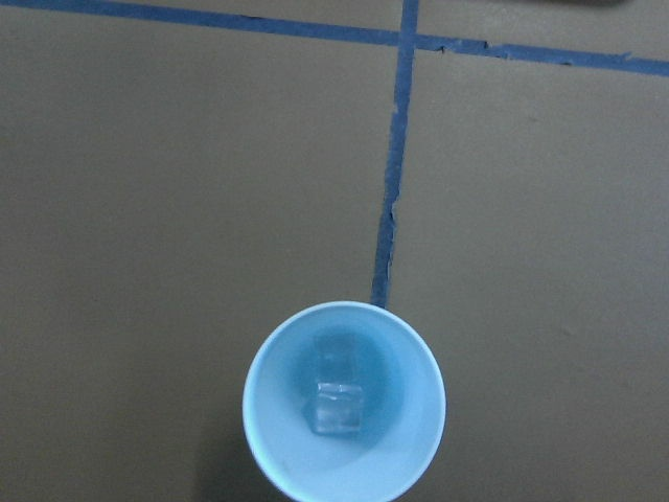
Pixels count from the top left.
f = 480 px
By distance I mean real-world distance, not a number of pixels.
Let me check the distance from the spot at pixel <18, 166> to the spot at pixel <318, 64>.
18.6 cm
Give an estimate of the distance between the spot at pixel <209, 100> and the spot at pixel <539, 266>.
21.5 cm
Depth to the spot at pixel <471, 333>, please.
26.9 cm
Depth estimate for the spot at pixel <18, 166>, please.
28.1 cm
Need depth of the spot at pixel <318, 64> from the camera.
29.1 cm
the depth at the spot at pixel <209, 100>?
28.8 cm
